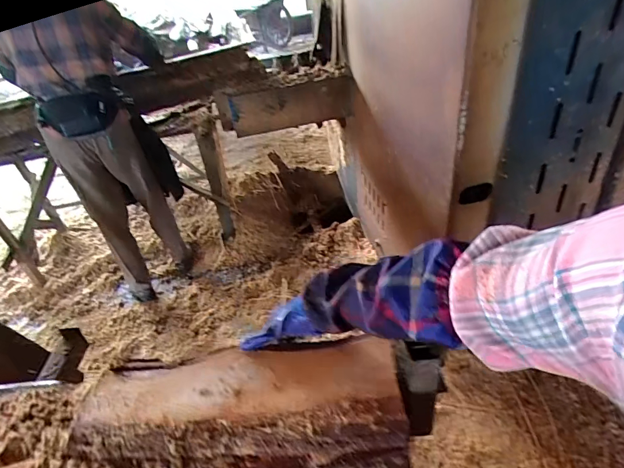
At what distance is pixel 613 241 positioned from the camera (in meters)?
0.226

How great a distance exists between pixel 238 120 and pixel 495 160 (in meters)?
1.332

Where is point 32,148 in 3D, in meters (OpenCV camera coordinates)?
(-1.433, -0.437, 2.020)

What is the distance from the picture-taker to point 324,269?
6.962 ft

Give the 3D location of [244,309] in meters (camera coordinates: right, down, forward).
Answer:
(-0.331, 0.368, 1.931)

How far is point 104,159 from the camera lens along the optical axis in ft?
5.677

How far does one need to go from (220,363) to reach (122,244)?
5.059 feet

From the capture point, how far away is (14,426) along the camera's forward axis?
534 millimetres

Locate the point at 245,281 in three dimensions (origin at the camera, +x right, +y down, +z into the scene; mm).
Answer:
(-361, 255, 2121)

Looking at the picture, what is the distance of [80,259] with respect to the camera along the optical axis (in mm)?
2512

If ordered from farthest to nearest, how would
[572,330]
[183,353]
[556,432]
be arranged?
[183,353], [556,432], [572,330]

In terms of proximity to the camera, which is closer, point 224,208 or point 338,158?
point 224,208

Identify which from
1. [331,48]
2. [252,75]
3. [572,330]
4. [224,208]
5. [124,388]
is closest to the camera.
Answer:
[572,330]

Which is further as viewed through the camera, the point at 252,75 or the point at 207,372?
the point at 252,75

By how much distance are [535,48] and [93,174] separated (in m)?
1.719

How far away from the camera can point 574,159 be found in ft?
3.464

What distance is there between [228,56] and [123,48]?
1.606 ft

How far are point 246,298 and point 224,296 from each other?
131 millimetres

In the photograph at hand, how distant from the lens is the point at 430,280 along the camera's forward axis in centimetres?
38.8

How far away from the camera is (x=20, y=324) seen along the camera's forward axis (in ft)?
6.875

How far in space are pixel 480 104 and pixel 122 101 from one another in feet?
4.591

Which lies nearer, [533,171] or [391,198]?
[533,171]

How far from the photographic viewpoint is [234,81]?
7.707ft
